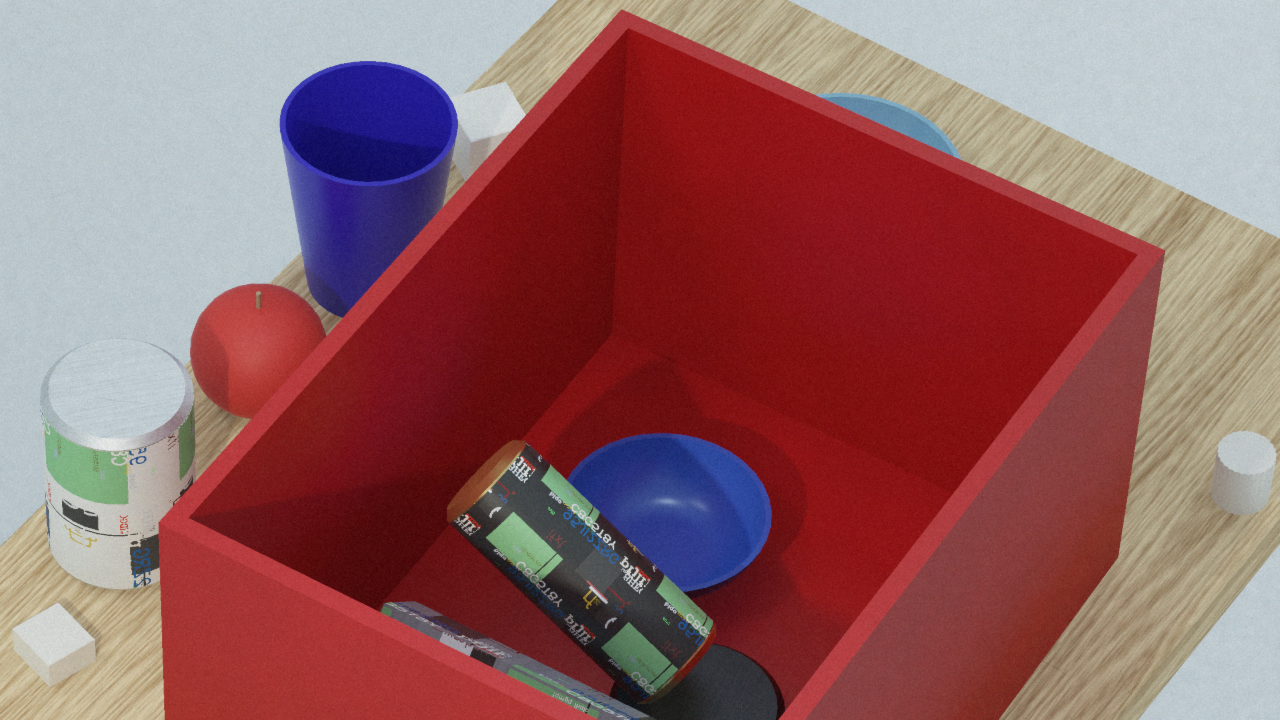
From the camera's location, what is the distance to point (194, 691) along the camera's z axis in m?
2.62

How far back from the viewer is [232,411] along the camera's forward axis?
2.87 m

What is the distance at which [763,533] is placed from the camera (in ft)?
9.21

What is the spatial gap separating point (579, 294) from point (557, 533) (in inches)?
8.91

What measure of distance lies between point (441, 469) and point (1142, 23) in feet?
5.58

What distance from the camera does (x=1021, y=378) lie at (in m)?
2.79

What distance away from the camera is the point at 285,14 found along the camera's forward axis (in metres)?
4.37

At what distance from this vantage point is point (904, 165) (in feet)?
8.98

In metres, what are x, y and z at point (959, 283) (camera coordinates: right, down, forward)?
(0.155, -0.037, 2.770)

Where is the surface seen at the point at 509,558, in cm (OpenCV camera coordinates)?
(-6.1, 9.3, 268.4)

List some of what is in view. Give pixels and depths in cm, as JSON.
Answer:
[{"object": "block", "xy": [54, 644], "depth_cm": 276.4}, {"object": "bowl", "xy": [680, 506], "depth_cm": 285.3}]

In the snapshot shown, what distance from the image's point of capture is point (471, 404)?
280.4 centimetres

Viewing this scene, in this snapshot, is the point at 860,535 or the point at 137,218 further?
the point at 137,218

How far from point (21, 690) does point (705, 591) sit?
13.21 inches

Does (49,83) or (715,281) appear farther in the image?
(49,83)

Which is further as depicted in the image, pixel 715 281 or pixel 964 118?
pixel 964 118

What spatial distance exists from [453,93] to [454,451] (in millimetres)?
1531

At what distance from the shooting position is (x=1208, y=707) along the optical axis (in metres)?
3.94
